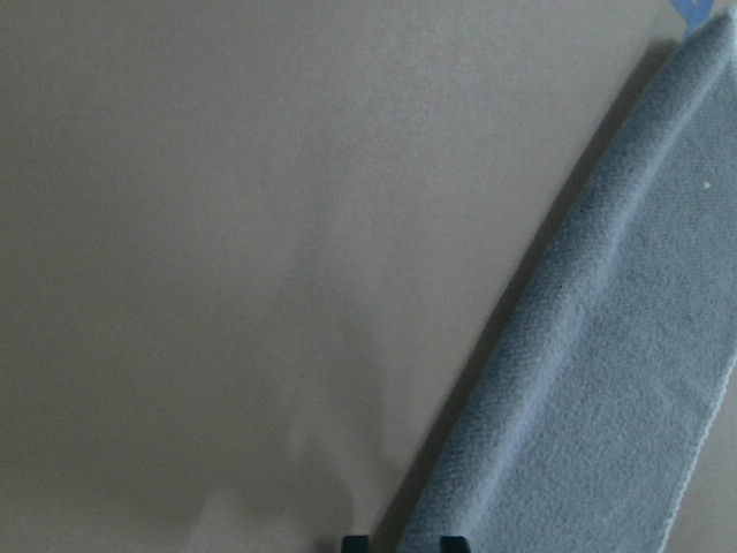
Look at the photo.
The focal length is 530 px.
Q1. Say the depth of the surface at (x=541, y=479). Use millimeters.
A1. About 190 mm.

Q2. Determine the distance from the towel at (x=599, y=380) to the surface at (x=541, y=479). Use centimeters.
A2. About 4.4 cm.

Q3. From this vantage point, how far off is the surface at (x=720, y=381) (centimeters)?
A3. About 24.0 cm.

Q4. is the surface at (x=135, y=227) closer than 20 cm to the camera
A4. Yes.

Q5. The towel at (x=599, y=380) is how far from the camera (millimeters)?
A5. About 203 mm.

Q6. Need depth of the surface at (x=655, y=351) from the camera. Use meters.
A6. About 0.218 m.

